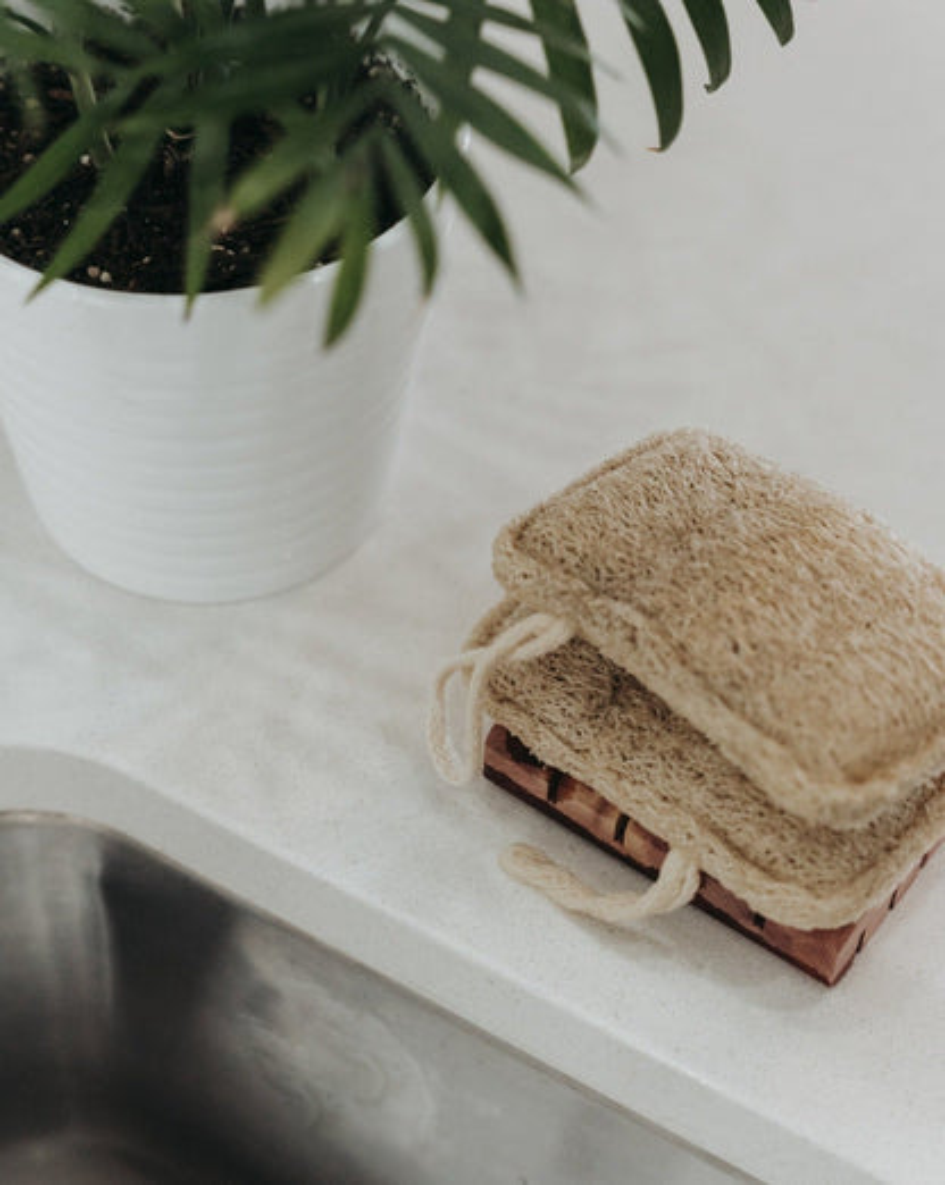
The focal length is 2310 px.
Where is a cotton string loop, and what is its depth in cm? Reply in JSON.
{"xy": [605, 902], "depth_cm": 66.0}
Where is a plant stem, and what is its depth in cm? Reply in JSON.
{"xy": [85, 107], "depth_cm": 65.3}
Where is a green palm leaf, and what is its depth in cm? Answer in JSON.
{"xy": [103, 203], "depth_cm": 58.1}
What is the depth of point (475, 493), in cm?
79.6
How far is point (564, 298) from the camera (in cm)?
87.5
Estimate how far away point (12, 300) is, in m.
0.650
